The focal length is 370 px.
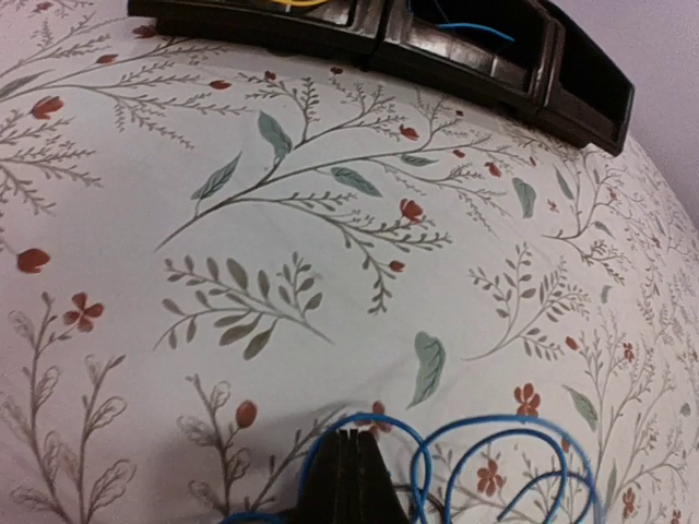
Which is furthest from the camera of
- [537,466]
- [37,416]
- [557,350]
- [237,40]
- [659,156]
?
[659,156]

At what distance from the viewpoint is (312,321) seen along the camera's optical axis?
115mm

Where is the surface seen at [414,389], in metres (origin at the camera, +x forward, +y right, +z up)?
(0.116, 0.022, -0.043)

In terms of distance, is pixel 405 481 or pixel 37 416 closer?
pixel 37 416

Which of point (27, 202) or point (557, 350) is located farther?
point (557, 350)

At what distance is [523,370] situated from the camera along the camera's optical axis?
136 millimetres

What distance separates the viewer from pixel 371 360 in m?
0.115

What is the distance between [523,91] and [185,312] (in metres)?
0.225

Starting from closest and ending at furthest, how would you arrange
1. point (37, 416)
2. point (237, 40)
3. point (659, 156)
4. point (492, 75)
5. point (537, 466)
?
point (37, 416) → point (537, 466) → point (237, 40) → point (492, 75) → point (659, 156)

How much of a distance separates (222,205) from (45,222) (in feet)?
0.207

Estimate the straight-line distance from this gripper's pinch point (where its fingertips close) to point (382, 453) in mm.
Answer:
15

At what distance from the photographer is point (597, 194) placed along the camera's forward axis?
0.829 ft

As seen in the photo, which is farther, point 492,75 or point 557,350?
point 492,75

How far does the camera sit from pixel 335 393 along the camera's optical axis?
0.348 ft

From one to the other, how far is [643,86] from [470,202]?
56.7 cm

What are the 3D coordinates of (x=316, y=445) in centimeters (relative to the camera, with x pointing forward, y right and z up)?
(9.6, -0.8, -5.3)

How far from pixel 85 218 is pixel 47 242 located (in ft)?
0.051

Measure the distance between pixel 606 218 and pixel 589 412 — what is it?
6.59 inches

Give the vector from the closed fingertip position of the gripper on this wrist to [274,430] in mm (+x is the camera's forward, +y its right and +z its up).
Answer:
(1, -20, 4)

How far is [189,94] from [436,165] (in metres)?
0.122

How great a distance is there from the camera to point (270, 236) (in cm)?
12.4

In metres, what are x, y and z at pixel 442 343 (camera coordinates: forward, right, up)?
(0.129, 0.035, -0.031)

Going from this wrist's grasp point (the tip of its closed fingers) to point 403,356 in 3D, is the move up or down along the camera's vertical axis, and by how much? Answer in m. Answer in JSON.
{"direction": "up", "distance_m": 0.019}

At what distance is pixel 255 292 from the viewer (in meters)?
0.113

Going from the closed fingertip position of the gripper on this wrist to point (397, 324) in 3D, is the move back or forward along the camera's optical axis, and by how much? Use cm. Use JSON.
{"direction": "forward", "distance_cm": 3.2}

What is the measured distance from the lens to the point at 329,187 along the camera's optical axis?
14.5cm

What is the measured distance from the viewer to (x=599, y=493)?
0.119 metres
